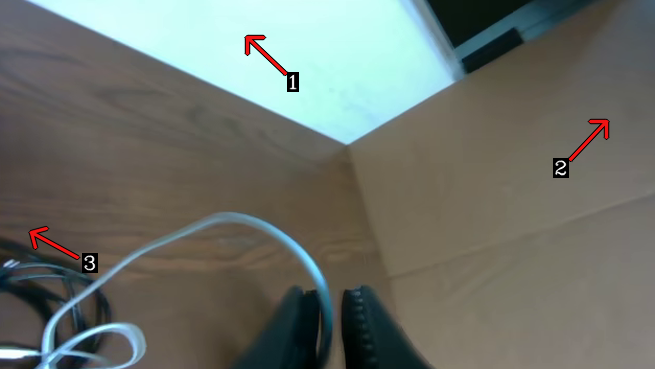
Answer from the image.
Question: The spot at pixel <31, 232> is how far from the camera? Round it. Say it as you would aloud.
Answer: Thirty-three centimetres.

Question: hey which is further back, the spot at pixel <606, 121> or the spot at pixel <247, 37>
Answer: The spot at pixel <606, 121>.

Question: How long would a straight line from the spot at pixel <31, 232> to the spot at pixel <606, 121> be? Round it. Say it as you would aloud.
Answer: Ninety-four centimetres.

